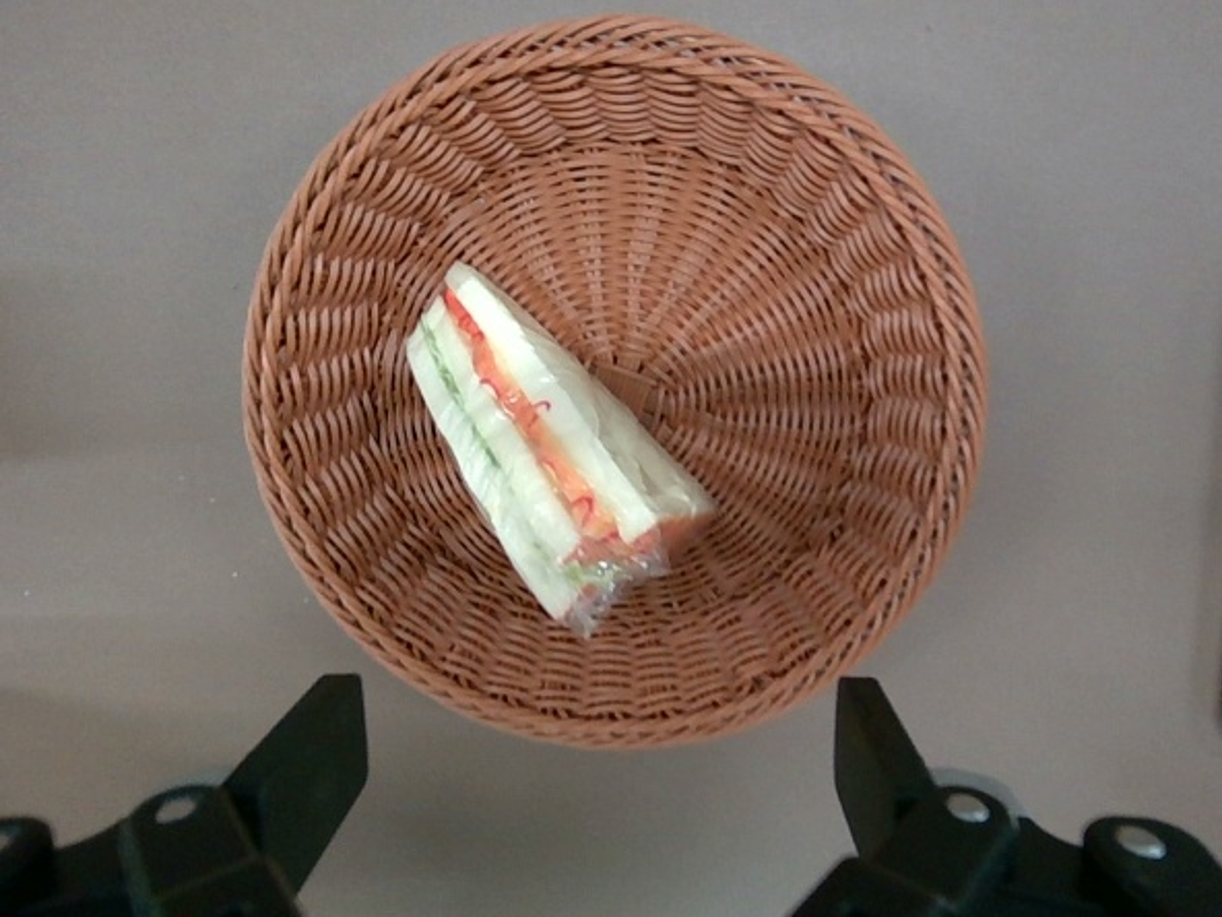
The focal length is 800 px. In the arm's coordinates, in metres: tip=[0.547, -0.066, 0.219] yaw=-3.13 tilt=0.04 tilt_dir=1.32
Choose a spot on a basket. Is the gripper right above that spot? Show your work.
Basket: at (867, 234)
Going straight down, the gripper lands at: (628, 541)
Gap right in the picture ~ 0.091 m
Gap up in the picture ~ 0.096 m
Picture right, in the arm's axes = (cos(yaw), sin(yaw)) = (cos(-3.13), sin(-3.13)) = (-1.000, -0.012)
Picture up, in the arm's axes = (-sin(yaw), cos(yaw)) = (0.012, -1.000)
Move = gap right * picture right + gap up * picture up = 0.091 * (-1.000, -0.012) + 0.096 * (0.012, -1.000) = (-0.090, -0.097) m
Target = tip + move = (0.547, -0.066) + (-0.090, -0.097) = (0.457, -0.163) m
Length of the move = sqrt((-0.090)**2 + (-0.097)**2) = 0.132 m
Lined up (within 0.02 m)? 0.132 >= 0.02, so no
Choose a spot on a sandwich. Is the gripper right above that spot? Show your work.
Sandwich: at (548, 451)
Going straight down, the gripper lands at: (628, 541)
Gap right in the picture ~ -0.029 m
Gap up in the picture ~ 0.023 m
Picture right, in the arm's axes = (cos(yaw), sin(yaw)) = (cos(-3.13), sin(-3.13)) = (-1.000, -0.012)
Picture up, in the arm's axes = (-sin(yaw), cos(yaw)) = (0.012, -1.000)
Move = gap right * picture right + gap up * picture up = -0.029 * (-1.000, -0.012) + 0.023 * (0.012, -1.000) = (0.029, -0.023) m
Target = tip + move = (0.547, -0.066) + (0.029, -0.023) = (0.576, -0.089) m
Length of the move = sqrt(0.029**2 + (-0.023)**2) = 0.037 m
Lined up (within 0.02 m)? 0.037 >= 0.02, so no
